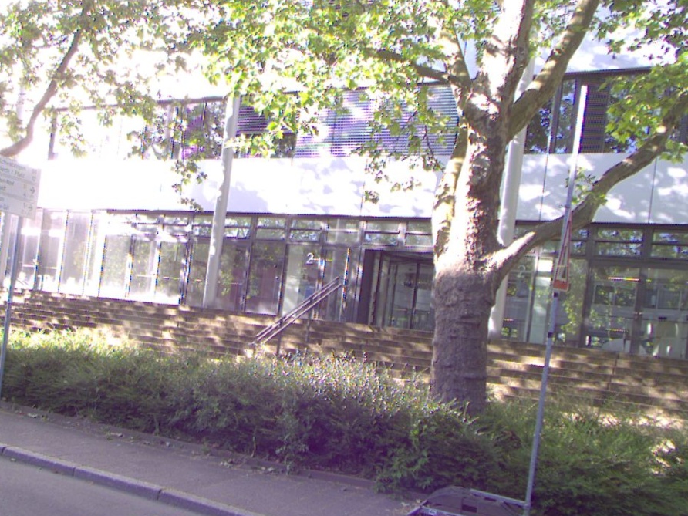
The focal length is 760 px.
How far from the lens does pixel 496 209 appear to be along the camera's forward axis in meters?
9.13

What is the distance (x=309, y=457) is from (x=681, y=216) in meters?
14.1

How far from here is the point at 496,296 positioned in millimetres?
9072

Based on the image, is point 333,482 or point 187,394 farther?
point 187,394

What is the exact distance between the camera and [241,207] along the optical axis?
24695 millimetres

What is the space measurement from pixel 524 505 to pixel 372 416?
1884 millimetres

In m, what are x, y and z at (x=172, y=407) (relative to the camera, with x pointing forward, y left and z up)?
(9.65, 2.24, -1.88)

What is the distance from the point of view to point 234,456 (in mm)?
9024

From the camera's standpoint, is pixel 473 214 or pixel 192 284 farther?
pixel 192 284

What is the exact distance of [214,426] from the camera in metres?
9.18

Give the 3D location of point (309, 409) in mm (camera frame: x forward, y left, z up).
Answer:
(8766, 399, -1697)

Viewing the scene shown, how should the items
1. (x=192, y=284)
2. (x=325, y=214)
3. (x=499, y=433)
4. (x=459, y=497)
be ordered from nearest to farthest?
(x=459, y=497)
(x=499, y=433)
(x=325, y=214)
(x=192, y=284)

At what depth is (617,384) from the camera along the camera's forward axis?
48.1 feet

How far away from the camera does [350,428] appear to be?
855 cm

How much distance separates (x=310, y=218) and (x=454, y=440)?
16.1 m

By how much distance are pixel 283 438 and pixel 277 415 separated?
346 mm

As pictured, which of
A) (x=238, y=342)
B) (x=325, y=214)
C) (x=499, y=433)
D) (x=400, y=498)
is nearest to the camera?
(x=400, y=498)

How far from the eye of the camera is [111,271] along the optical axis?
90.2ft

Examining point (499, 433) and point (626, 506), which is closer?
point (626, 506)

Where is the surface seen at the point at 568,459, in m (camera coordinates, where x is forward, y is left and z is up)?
(8.02, -2.25, -1.98)

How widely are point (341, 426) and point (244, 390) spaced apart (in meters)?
1.67

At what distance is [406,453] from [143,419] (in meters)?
3.72

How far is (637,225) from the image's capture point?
2041cm
